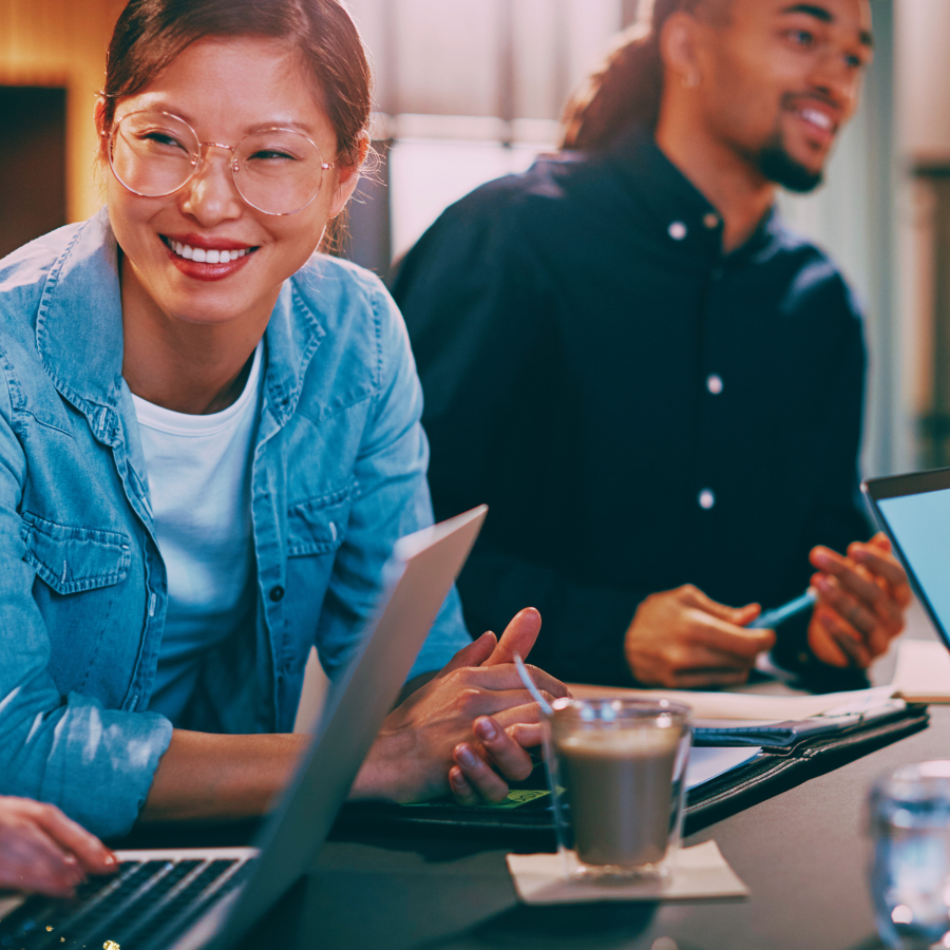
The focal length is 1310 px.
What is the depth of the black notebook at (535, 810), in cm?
86.3
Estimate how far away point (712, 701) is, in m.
1.152
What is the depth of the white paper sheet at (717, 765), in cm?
93.8
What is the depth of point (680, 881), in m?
0.699
